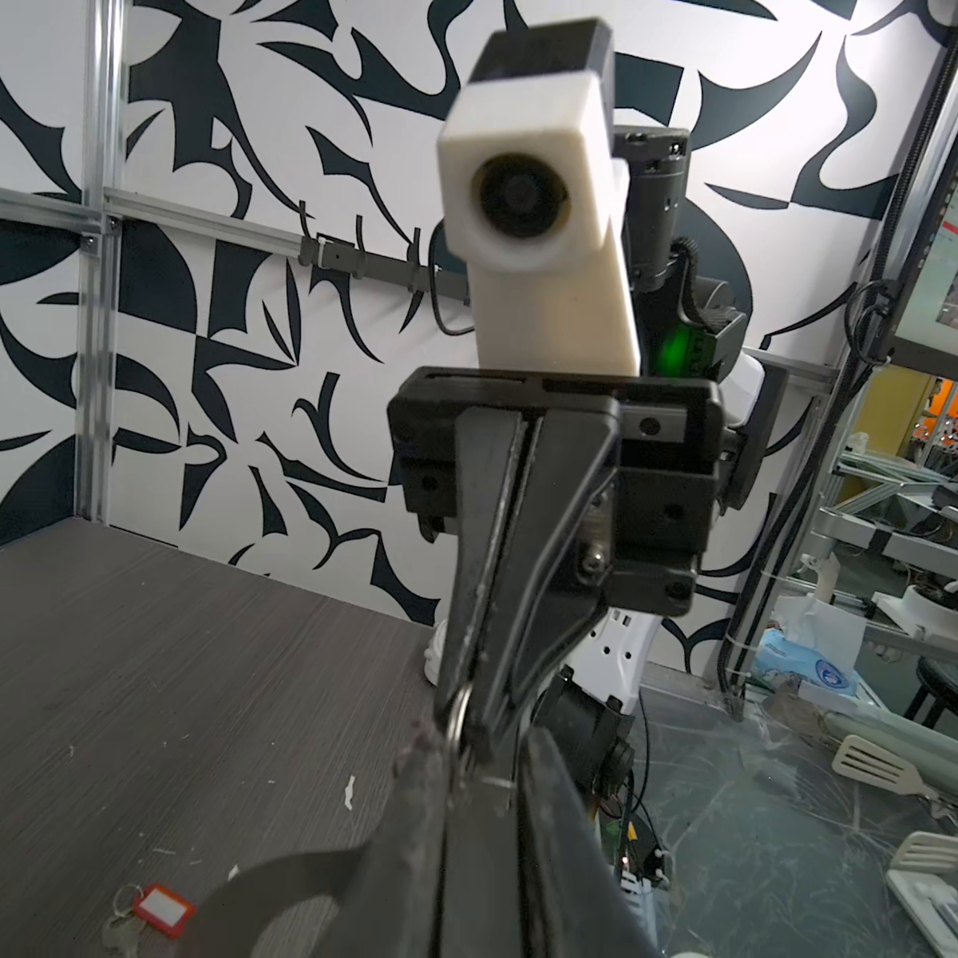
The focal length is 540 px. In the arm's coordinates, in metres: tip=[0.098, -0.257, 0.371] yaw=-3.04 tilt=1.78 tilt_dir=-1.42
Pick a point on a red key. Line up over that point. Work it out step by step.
Red key: at (164, 907)
Going straight down, the gripper lands: below the image
Gap right in the image ≈ -0.154 m
Gap up in the image ≈ 0.218 m
Image right, in the arm's axes = (cos(yaw), sin(yaw)) = (cos(-3.04), sin(-3.04)) = (-0.995, -0.101)
Image up, in the arm's axes = (-sin(yaw), cos(yaw)) = (0.101, -0.995)
Move = gap right × image right + gap up × image up = -0.154 × (-0.995, -0.101) + 0.218 × (0.101, -0.995) = (0.175, -0.201) m
New position = tip + move = (0.098, -0.257) + (0.175, -0.201) = (0.273, -0.458) m
Length of the move = √(0.175² + (-0.201)²) = 0.267 m
Lined up before moving (within 0.02 m)? 0.267 ≥ 0.02, so no
